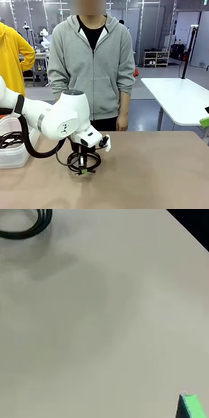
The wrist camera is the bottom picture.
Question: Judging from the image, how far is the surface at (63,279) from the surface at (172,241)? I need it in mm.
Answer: 230 mm

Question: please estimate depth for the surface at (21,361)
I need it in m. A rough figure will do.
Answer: 0.47 m

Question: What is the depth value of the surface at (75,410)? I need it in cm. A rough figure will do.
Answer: 45 cm

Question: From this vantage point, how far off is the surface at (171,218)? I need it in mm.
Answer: 649 mm

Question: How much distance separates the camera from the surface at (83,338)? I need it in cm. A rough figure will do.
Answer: 50 cm

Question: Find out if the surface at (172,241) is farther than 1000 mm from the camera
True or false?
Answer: false

